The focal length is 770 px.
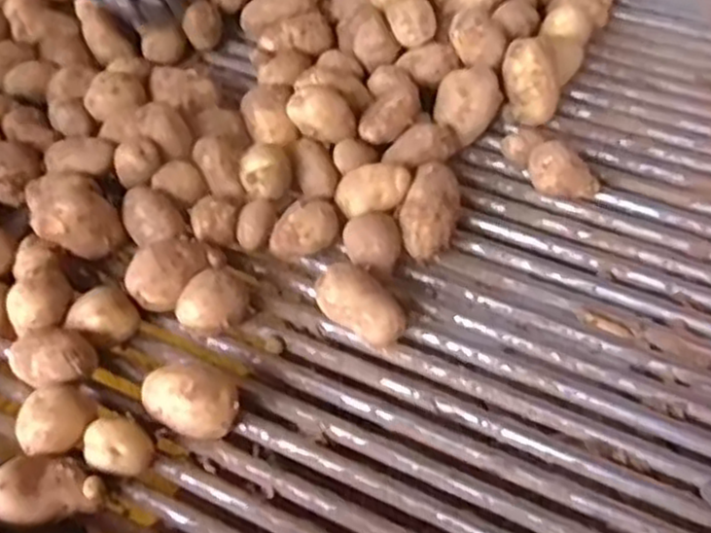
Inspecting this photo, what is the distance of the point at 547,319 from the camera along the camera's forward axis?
719mm

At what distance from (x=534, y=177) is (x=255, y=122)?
29.8cm

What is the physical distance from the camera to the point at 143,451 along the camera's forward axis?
59.3 centimetres

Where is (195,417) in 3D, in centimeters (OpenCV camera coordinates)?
(-12.6, 12.0, 60.2)

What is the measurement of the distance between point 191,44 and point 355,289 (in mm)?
457

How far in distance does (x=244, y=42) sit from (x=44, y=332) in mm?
504

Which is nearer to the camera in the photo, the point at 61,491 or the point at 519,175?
the point at 61,491

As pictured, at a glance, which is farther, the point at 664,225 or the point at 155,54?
the point at 155,54

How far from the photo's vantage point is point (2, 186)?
0.74m

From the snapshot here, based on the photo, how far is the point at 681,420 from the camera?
2.143ft

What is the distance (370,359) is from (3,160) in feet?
1.37

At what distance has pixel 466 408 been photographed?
65.7 centimetres

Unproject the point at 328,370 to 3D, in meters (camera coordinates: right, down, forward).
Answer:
(-0.025, 0.092, 0.683)

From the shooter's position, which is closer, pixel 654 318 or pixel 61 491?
pixel 61 491

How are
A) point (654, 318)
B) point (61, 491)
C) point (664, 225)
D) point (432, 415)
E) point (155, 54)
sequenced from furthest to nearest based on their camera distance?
point (155, 54), point (664, 225), point (654, 318), point (432, 415), point (61, 491)

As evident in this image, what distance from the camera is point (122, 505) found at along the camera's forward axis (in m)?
0.61

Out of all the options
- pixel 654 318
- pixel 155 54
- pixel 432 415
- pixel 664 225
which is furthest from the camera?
pixel 155 54

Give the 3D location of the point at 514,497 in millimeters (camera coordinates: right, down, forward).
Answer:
(123, 181, 606)

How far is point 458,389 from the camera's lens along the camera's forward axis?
667mm

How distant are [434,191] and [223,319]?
0.23 metres

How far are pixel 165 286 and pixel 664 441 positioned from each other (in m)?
0.44

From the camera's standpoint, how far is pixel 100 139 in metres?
0.79

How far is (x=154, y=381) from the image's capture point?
2.010 ft
